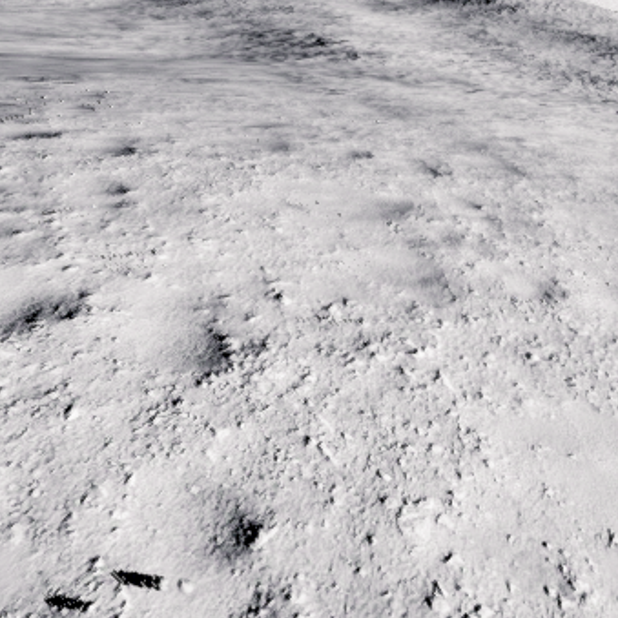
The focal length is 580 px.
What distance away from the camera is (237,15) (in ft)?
257

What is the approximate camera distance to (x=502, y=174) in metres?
9.39

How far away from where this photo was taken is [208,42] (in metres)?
53.3

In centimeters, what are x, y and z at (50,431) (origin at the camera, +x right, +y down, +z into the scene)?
(-124, 60, 286)

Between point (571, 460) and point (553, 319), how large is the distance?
1846 mm

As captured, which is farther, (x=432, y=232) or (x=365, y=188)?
(x=365, y=188)

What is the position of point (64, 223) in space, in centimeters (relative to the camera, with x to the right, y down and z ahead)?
(-197, -68, 490)

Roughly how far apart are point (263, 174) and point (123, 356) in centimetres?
386

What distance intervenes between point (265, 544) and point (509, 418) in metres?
1.78

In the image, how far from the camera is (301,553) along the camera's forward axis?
244 cm

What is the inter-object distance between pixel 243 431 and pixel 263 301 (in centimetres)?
139

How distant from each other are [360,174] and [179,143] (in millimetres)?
2322

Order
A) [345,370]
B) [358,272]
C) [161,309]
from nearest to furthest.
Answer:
[345,370] < [161,309] < [358,272]

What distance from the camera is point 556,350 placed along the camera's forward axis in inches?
170

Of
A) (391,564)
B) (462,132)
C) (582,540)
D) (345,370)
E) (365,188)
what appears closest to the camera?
(391,564)

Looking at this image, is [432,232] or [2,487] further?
[432,232]

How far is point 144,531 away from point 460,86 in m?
29.1

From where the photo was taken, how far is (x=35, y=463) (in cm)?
267

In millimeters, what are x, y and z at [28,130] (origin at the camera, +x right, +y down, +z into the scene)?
(-3292, -2087, 7203)

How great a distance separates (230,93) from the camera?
1282cm

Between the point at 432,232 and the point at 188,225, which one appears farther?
the point at 432,232

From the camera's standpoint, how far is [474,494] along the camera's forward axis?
2.88 m

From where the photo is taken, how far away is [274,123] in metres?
10.0
